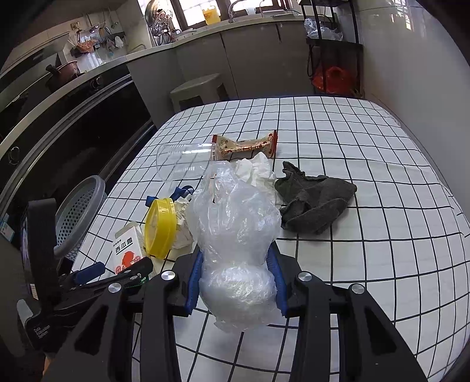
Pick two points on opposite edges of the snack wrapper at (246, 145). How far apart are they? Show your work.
Physical size ≈ 9.9 cm
Edge pixels: (215, 148), (276, 143)
Apparent size = √((276 − 215)² + (148 − 143)²) = 61 px
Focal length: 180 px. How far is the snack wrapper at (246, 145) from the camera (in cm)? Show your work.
Distance = focal length × physical size ÷ apparent size = 180 × 9.9 ÷ 61 = 29.2 cm
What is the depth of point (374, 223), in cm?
16.8
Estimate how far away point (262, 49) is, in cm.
81.3
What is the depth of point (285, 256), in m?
0.096
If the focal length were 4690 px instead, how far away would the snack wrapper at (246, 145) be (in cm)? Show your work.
Distance = focal length × physical size ÷ apparent size = 4690 × 9.9 ÷ 61 = 761.2 cm
